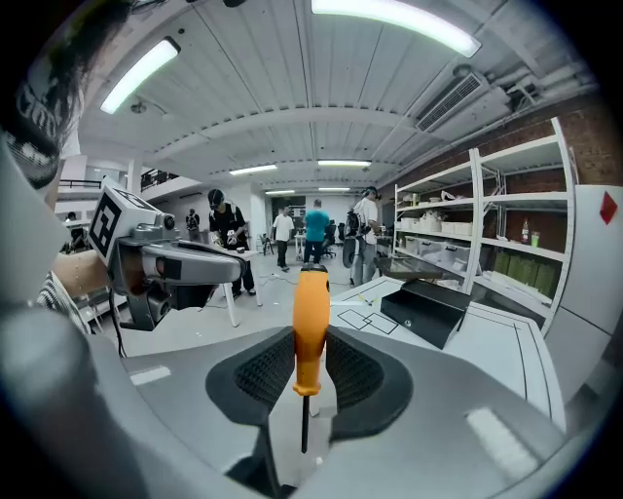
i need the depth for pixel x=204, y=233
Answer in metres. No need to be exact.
Somewhere near 5.0m.
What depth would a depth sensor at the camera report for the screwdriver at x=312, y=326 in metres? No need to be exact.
0.1m from the camera.
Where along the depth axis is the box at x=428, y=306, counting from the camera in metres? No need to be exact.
About 0.4m.
